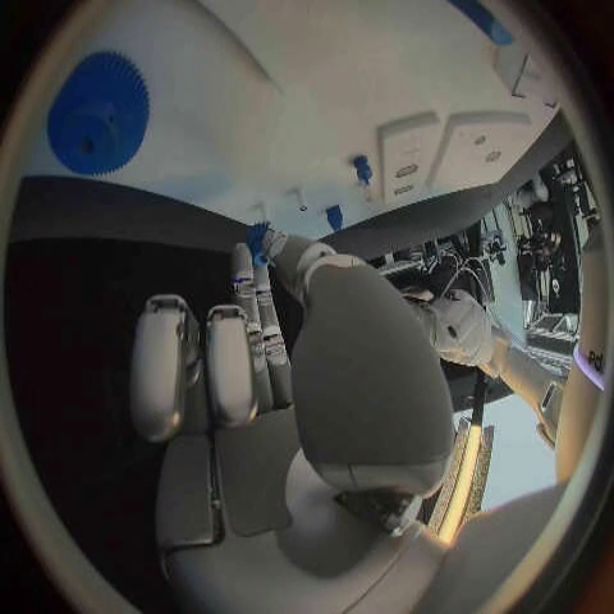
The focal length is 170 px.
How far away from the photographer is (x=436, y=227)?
14.19 inches

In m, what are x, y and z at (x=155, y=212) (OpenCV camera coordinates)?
(-0.148, -0.076, 0.127)

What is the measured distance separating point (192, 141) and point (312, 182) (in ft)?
0.377

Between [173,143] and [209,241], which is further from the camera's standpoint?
[209,241]

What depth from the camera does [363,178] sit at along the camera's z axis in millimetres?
138

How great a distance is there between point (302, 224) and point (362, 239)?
198 mm

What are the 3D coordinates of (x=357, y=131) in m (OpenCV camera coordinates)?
(0.043, -0.107, 0.101)

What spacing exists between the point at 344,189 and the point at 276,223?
3.76 inches

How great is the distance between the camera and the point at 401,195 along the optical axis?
0.627 feet

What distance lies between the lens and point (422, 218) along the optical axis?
0.295 m

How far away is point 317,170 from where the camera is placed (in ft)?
0.464

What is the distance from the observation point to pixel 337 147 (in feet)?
0.385

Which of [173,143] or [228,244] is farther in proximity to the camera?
[228,244]

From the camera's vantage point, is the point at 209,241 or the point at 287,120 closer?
the point at 287,120

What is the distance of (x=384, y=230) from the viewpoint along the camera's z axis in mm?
345

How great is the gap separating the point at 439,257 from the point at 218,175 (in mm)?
1464

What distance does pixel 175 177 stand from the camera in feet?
0.314
